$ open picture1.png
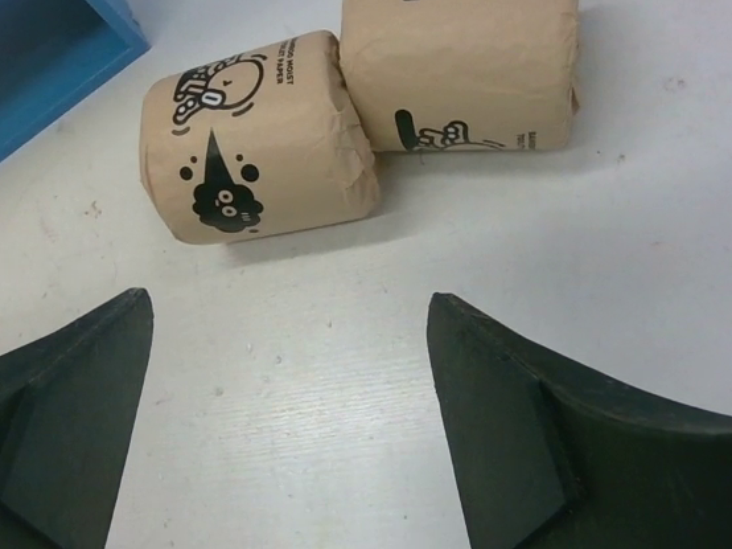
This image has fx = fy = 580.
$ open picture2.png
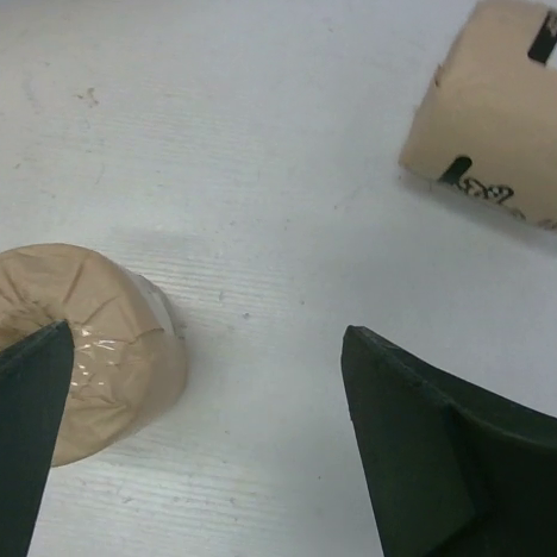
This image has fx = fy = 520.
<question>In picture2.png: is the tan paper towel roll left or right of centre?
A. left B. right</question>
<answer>B</answer>
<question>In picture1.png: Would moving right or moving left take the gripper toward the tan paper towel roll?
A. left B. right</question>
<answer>A</answer>
